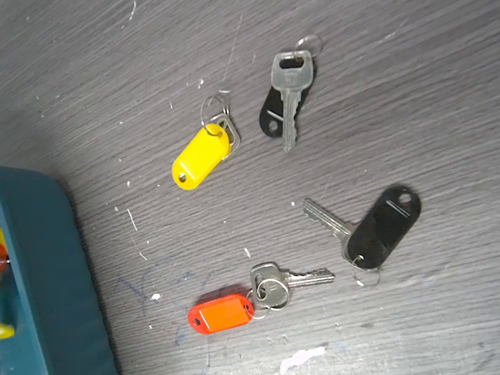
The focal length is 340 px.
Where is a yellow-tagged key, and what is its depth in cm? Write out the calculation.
Position in the image: (215, 141)
Opposite edges: (175, 181), (231, 124)
Apparent size = √((231 − 175)² + (181 − 124)²) = 80 px
Actual size ≈ 5.4 cm
Depth = focal length × actual size ÷ apparent size = 340 × 5.4 ÷ 80 = 23.0 cm
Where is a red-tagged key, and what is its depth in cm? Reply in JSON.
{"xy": [228, 312], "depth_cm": 22.6}
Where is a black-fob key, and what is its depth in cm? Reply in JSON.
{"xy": [368, 239], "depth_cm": 19.3}
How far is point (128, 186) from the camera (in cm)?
25.4
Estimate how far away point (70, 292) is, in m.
0.233
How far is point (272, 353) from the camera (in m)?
0.225
